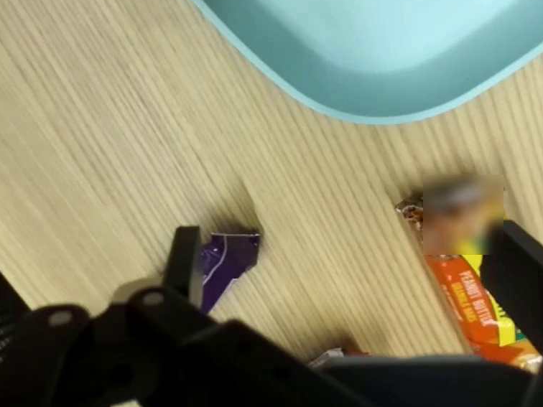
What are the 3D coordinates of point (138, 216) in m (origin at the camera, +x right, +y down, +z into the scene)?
(-0.077, 0.007, 0.301)

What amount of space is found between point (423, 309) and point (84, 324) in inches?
9.42

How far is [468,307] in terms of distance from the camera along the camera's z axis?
29.7cm

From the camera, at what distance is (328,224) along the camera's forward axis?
11.40 inches

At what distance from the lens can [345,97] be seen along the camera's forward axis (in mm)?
248

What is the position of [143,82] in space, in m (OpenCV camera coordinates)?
(-0.066, -0.062, 0.265)

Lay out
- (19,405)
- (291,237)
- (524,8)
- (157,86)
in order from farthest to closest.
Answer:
(291,237)
(157,86)
(524,8)
(19,405)

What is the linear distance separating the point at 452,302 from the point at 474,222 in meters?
0.049

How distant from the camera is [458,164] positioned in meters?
0.267

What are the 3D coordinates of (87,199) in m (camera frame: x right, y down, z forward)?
(-0.107, -0.003, 0.299)

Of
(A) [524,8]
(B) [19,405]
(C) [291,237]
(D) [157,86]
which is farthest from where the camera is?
(C) [291,237]

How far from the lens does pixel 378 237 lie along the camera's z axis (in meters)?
0.290

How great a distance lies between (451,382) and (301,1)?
0.624 feet

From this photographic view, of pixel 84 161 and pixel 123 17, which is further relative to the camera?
pixel 84 161

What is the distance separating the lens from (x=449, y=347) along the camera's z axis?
317 millimetres

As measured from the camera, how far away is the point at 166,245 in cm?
30.7

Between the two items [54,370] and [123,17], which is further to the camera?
[123,17]

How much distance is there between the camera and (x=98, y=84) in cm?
26.8

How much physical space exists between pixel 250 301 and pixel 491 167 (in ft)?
0.501

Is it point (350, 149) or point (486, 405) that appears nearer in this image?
point (486, 405)

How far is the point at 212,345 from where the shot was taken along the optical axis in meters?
0.093

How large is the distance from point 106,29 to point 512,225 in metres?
0.202

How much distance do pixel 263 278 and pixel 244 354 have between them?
0.720 feet
